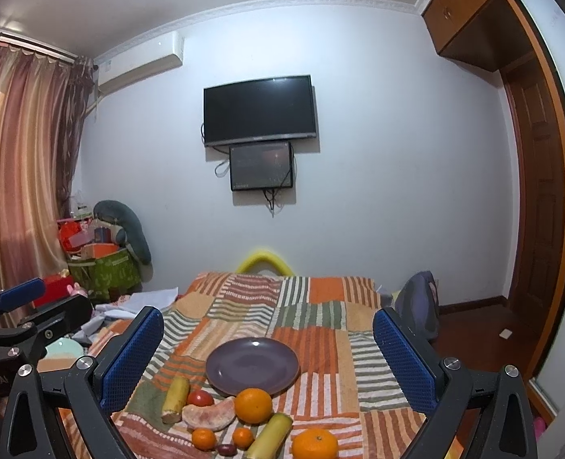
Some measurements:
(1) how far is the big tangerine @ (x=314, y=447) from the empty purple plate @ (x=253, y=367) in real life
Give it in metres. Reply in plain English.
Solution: About 0.25 m apart.
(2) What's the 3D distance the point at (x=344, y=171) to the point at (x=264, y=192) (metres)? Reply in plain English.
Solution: Roughly 0.53 m in a straight line.
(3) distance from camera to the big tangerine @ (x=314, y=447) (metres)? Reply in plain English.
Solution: About 0.23 m from the camera.
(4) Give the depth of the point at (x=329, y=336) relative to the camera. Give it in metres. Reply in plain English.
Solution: It's about 0.58 m away.
